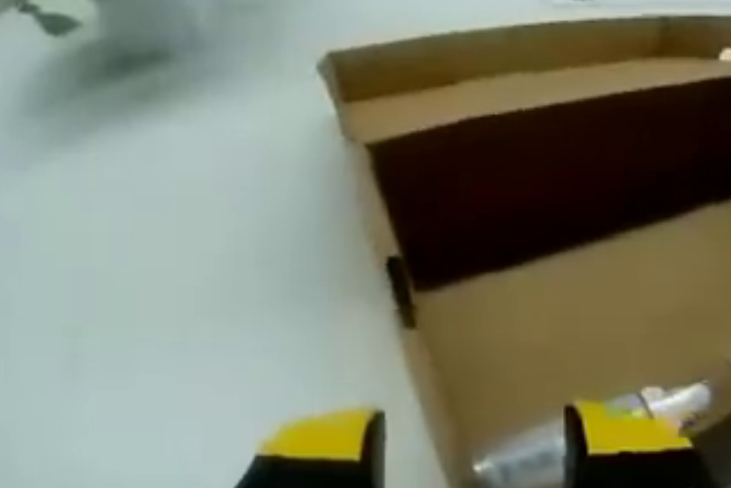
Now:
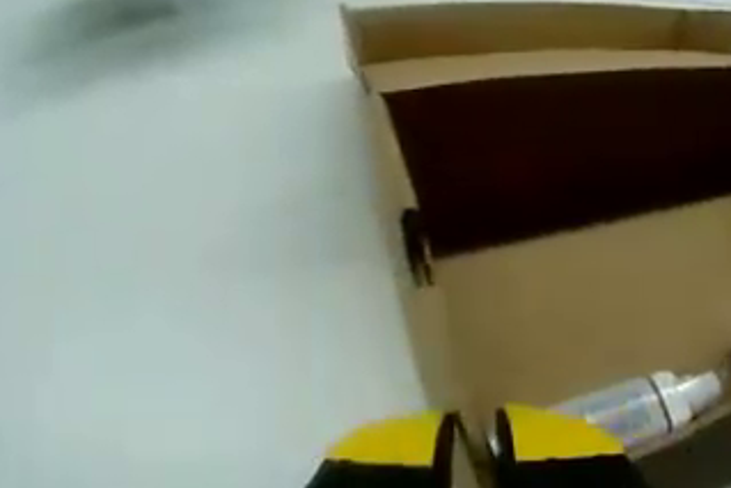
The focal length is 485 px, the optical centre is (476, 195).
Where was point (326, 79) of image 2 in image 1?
[316, 116]
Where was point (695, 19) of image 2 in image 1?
[678, 27]
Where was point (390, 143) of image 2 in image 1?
[374, 193]
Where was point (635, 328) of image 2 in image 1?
[627, 345]
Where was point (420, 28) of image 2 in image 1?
[404, 61]
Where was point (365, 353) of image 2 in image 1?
[368, 386]
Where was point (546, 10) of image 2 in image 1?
[527, 31]
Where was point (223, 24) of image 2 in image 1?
[215, 66]
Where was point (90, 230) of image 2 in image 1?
[102, 281]
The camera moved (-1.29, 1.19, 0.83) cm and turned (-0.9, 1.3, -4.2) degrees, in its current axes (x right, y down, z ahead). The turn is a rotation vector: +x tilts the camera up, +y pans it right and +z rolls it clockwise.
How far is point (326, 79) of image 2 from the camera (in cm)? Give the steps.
Same point in image 1: (316, 116)
Lens distortion: too large to triangulate
Depth ~ 33.9 cm
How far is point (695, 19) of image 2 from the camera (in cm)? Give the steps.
Same point in image 1: (678, 27)
Lens distortion: too large to triangulate
Depth ~ 38.0 cm
